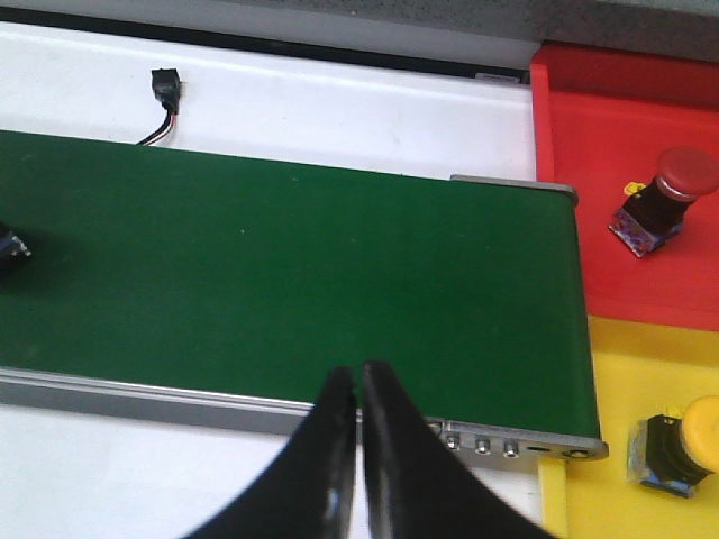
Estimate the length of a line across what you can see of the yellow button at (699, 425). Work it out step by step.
Real span ≈ 3.1 cm
Endpoints: (699, 399), (699, 465)
Apparent span = 465 - 399 = 66 px
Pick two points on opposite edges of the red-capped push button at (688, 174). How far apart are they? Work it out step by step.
Real span ≈ 3.6 cm
Endpoints: (688, 147), (688, 201)
Apparent span = 201 - 147 = 54 px
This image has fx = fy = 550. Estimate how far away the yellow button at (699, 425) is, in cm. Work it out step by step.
Distance = focal length × real span / apparent span = 550 × 3.1 / 66 = 25.8 cm
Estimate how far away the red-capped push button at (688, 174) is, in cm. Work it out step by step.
Distance = focal length × real span / apparent span = 550 × 3.6 / 54 = 36.7 cm
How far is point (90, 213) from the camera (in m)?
0.319
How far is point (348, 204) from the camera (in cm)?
33.0
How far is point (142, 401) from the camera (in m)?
0.286
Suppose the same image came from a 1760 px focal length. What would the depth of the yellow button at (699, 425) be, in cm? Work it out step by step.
Distance = focal length × real span / apparent span = 1760 × 3.1 / 66 = 82.7 cm
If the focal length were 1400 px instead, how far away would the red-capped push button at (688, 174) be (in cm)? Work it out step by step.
Distance = focal length × real span / apparent span = 1400 × 3.6 / 54 = 93.3 cm
